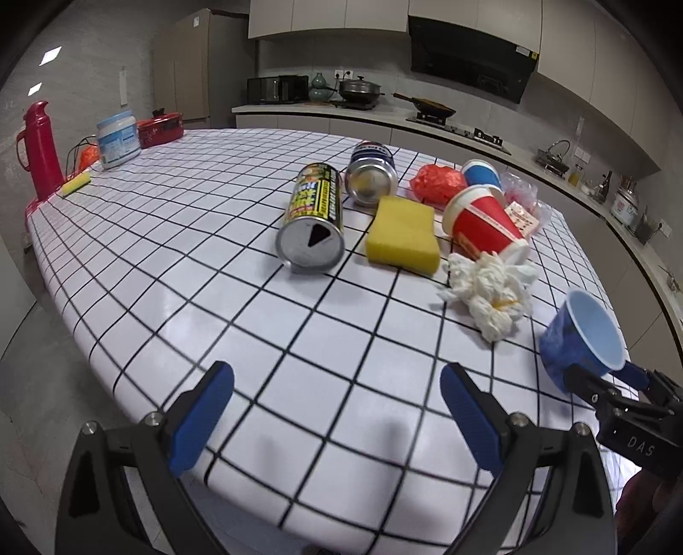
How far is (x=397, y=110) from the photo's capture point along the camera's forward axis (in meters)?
1.672

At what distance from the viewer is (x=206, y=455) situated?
10.7cm

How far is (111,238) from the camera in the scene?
9.24 inches

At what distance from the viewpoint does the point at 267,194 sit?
0.311m

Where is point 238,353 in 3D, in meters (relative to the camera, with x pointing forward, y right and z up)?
(0.155, -0.060, -0.039)

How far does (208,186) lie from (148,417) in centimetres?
35.5

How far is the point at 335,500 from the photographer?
0.323 ft

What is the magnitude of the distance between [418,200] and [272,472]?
13.48 inches

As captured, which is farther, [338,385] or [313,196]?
[313,196]

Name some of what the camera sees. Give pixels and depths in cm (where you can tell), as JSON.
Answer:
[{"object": "crumpled tissue", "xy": [491, 294], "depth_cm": 16.9}, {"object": "blue can", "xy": [372, 175], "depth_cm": 26.3}, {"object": "white jar", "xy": [118, 139]}, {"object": "red pot", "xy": [160, 128], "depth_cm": 54.7}, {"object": "yellow-black can", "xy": [313, 217], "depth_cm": 17.8}, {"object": "yellow sponge", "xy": [403, 234], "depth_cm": 22.0}]

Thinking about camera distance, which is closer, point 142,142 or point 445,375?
point 445,375

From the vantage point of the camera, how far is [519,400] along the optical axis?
13.6cm

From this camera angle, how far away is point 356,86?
1445mm

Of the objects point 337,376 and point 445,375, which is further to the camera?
point 337,376

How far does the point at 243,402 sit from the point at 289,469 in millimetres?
46

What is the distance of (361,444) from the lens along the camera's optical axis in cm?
12.1

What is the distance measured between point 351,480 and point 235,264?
18.5 centimetres

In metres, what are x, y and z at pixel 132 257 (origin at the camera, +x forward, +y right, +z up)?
(0.212, -0.210, 0.036)
